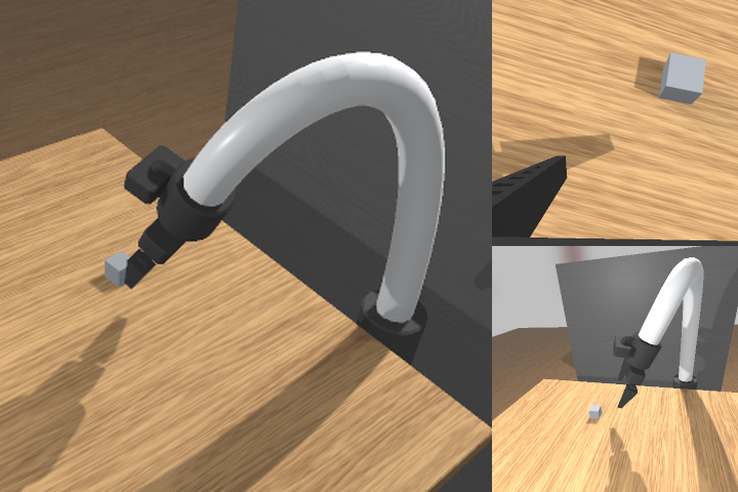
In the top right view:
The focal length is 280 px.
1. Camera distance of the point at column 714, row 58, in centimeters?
26.1 centimeters, roughly.
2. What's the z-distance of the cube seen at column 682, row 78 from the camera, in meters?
0.222 meters or so.
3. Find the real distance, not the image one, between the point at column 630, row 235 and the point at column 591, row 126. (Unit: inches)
That's roughly 3.7 inches.
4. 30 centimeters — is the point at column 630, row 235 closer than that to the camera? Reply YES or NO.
YES.
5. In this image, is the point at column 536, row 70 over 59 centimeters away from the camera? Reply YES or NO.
NO.
